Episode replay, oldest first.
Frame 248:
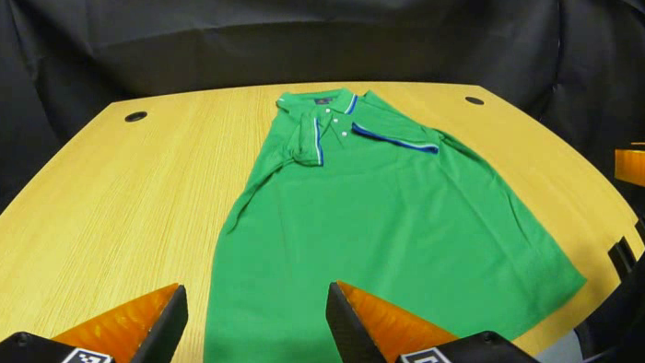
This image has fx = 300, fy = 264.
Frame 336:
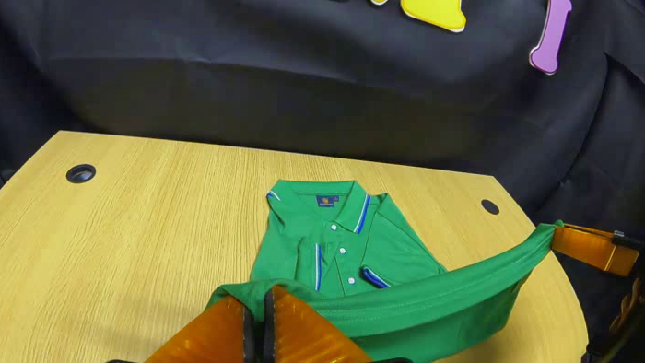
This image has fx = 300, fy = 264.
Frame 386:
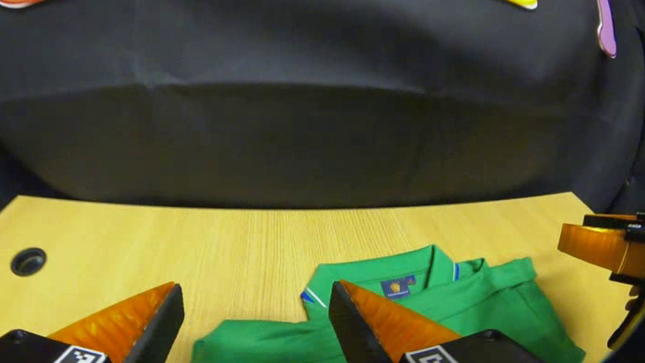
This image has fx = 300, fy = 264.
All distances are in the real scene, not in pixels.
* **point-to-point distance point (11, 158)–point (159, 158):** 265 mm
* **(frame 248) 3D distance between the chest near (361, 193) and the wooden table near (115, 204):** 316 mm
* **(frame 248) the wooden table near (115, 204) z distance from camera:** 312 mm
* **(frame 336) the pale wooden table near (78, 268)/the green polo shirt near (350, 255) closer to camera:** the pale wooden table
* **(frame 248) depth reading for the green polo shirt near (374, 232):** 303 mm
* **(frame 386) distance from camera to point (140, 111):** 266 mm
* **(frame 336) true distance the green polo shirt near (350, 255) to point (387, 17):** 432 mm
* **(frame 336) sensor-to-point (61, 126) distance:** 421 mm
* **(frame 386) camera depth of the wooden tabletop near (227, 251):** 285 mm
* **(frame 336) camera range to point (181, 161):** 459 mm
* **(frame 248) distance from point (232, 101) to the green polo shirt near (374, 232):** 459 mm
